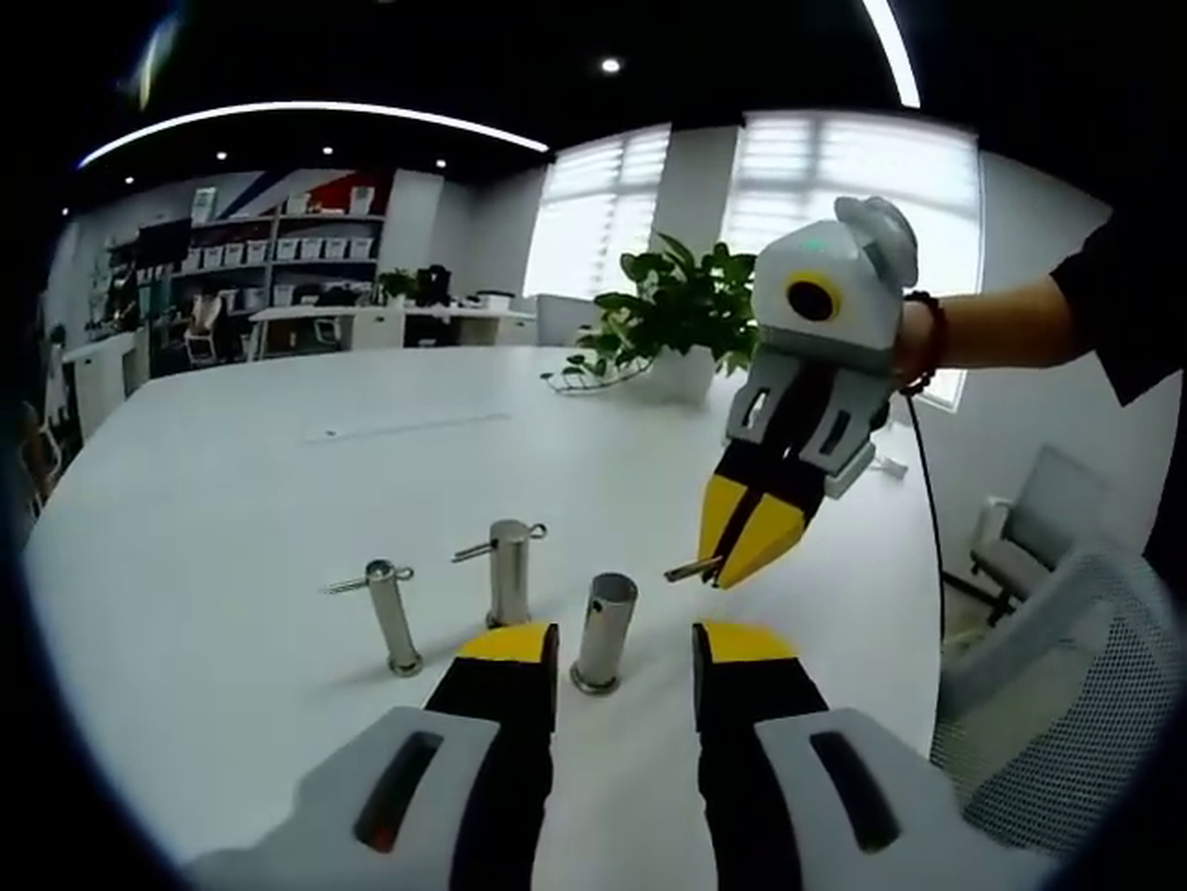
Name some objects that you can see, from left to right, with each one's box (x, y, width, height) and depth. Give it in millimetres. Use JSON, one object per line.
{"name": "white desk", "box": [249, 304, 287, 56], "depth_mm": 3486}
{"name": "white storage box", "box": [300, 238, 25, 22], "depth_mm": 3306}
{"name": "white storage box", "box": [325, 238, 24, 22], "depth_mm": 3573}
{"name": "white storage box", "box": [349, 238, 26, 22], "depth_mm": 3859}
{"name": "white storage box", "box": [351, 186, 24, 29], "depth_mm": 3546}
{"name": "gray office chair", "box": [536, 293, 65, 54], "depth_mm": 1723}
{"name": "green potted plant", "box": [551, 234, 208, 169], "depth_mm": 732}

